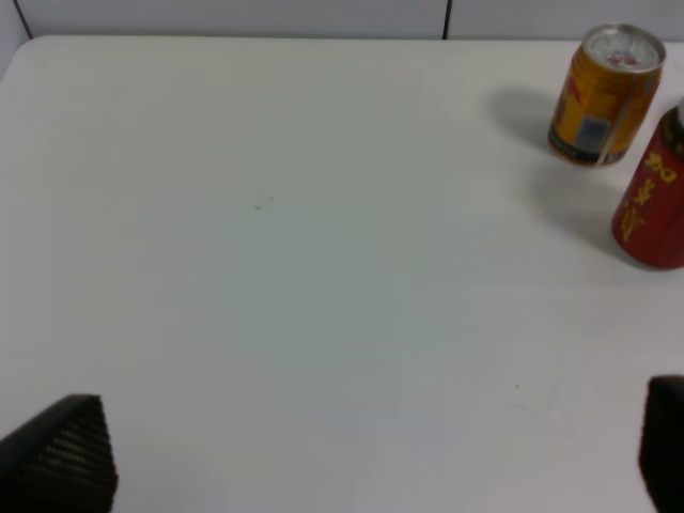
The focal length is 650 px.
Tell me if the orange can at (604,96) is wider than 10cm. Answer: No
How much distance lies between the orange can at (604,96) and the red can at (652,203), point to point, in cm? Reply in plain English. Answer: The orange can at (604,96) and the red can at (652,203) sit about 9.3cm from each other.
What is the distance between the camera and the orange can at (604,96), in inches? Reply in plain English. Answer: In camera coordinates, the orange can at (604,96) has a depth of 17.9in.
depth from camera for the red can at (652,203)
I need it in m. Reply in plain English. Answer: The red can at (652,203) is at a depth of 0.403m.
